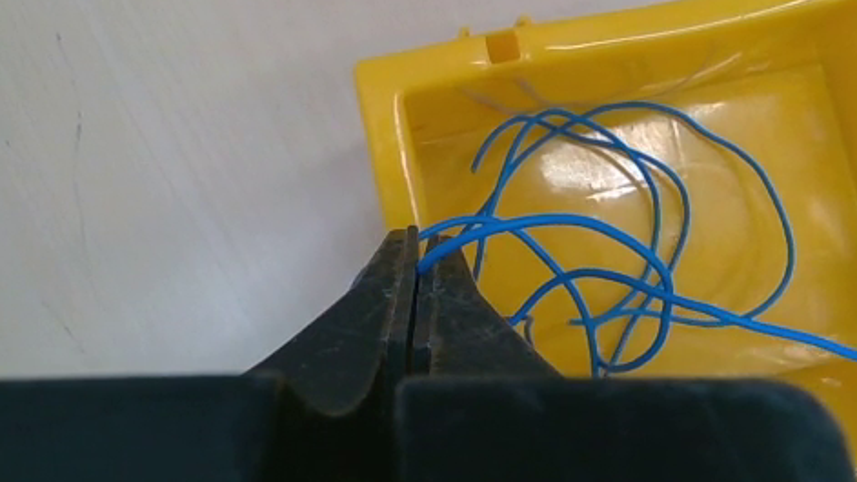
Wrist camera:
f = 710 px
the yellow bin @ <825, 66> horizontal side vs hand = Right.
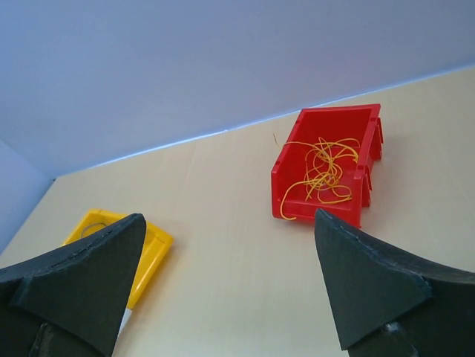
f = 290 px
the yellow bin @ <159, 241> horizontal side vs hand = Left.
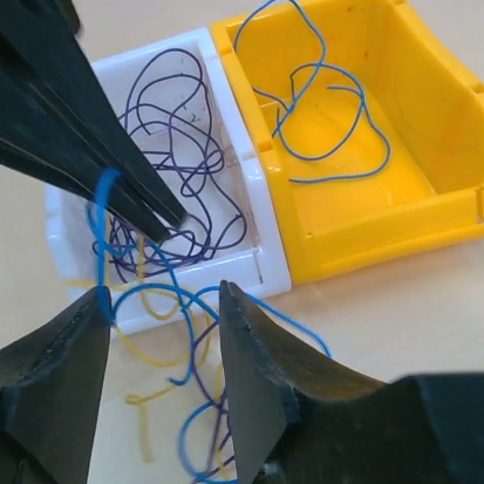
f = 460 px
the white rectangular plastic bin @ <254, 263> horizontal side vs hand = Right.
